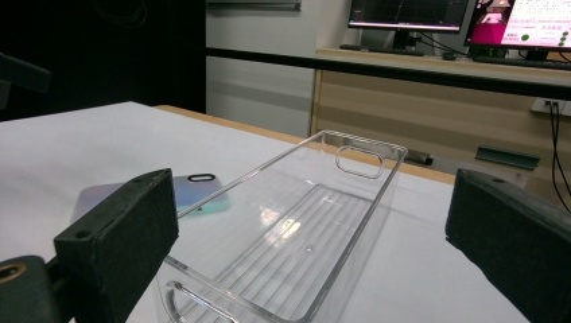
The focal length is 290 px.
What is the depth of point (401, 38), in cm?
168.1
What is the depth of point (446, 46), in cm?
171.8
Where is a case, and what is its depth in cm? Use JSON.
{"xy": [267, 259], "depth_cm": 24.4}
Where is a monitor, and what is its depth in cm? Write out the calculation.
Position in the image: (403, 16)
Endpoints: (348, 24), (461, 24)
Span in the image = 461 - 348 = 113 px
True span ≈ 57.2 cm
Distance = focal length × true span / span in the image = 290 × 57.2 / 113 = 146.8 cm
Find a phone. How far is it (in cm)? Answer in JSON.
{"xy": [195, 186], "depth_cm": 33.5}
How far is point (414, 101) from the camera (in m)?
1.31
